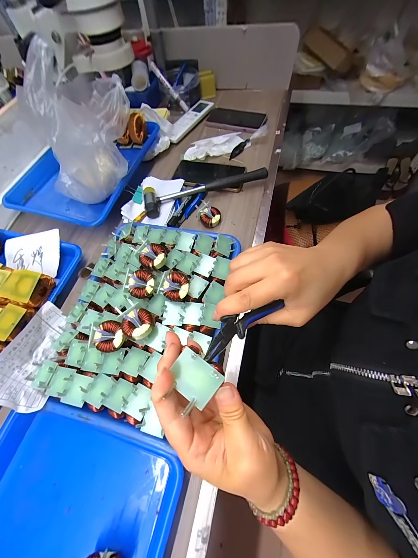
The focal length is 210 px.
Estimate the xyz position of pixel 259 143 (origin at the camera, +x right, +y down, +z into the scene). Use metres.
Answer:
(0.124, -0.338, 0.526)

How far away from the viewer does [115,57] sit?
0.414 meters

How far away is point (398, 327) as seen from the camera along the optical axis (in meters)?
0.183

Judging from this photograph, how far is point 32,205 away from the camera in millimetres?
452

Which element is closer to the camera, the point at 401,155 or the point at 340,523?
the point at 340,523

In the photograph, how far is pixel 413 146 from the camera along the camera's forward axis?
1.205 metres

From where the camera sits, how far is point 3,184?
463mm

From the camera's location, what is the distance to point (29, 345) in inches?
10.68

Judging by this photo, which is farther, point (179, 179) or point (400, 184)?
point (400, 184)

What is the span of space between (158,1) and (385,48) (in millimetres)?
1147

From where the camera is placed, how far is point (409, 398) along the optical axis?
167mm

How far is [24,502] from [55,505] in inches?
1.74

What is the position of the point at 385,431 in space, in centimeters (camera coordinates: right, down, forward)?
(13.6, 11.9, 16.1)

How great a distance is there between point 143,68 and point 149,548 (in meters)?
0.971

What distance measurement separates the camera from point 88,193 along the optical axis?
39.3 centimetres

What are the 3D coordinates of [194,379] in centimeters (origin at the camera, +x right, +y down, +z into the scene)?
(-1.1, 7.2, 14.5)

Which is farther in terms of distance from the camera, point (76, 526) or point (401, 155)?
point (401, 155)

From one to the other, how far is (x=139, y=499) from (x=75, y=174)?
481 millimetres

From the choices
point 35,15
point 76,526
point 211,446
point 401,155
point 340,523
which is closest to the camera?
point 211,446

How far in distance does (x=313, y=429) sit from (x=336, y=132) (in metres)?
1.578

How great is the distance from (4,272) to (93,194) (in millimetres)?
204

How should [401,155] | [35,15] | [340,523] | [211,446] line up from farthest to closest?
[401,155] > [35,15] > [340,523] > [211,446]

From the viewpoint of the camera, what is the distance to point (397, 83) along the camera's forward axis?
100.6 cm
